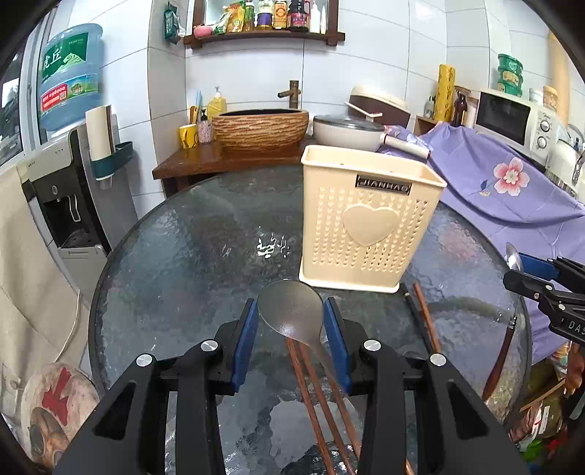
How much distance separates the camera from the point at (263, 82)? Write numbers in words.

Eighty-eight centimetres

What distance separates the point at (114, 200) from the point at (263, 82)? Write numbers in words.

Eighty-six centimetres

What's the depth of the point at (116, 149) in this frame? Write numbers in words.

Fifty-two centimetres

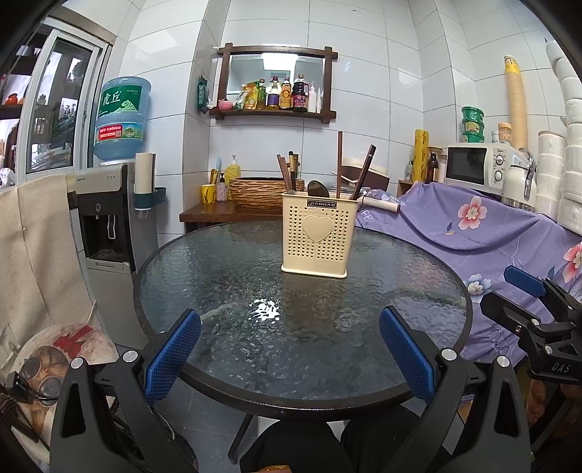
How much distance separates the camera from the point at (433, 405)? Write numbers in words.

Four centimetres

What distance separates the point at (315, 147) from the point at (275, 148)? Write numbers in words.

Twenty-five centimetres

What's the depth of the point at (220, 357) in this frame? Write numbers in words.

Twenty-three centimetres

